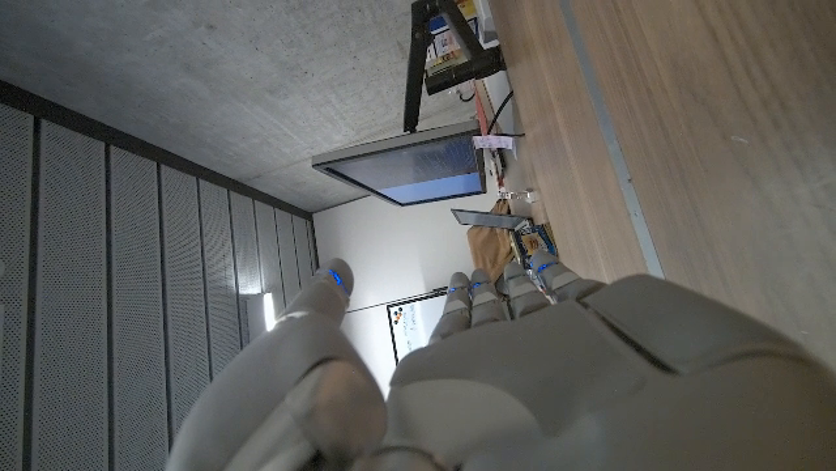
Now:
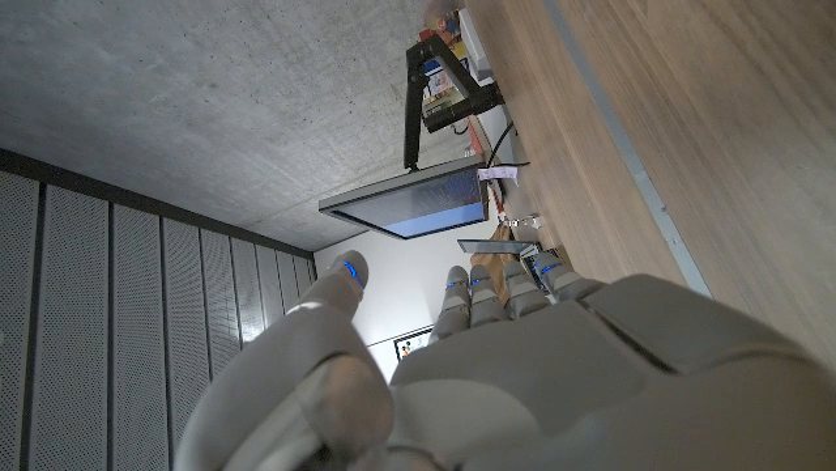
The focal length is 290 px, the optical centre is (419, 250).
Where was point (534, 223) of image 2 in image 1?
[528, 197]
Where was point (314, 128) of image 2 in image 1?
[315, 83]
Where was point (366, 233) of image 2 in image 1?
[366, 198]
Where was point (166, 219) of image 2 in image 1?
[164, 166]
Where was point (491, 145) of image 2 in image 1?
[494, 114]
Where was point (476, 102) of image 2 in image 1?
[477, 66]
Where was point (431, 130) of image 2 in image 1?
[431, 91]
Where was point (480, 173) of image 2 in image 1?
[475, 140]
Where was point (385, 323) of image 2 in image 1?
[380, 290]
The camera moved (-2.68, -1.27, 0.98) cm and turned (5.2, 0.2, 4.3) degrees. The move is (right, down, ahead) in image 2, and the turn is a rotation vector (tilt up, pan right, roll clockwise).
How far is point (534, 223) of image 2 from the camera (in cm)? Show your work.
Match in image 1: (528, 197)
Lens distortion: small
With the camera's turn undone = (528, 197) rotated by (-5.2, -0.2, -4.3) degrees = (522, 216)
Disparity in x = 522 - 534 = -12 px
Pixels from centre = 522 - 419 = 103 px
Depth = (focal length × move right - pixels from centre × move ahead) / disparity = (290 × (-2.68) - 103 × 0.98) / (-12) = (-777.2 - 100.94) / (-12) = -878.14 / (-12) = 73.2 cm
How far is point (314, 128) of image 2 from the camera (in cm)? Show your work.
Match in image 1: (315, 83)
Lens distortion: small, but non-square pixels can throw off triangulation
Depth by eye ≈ 132.4 cm
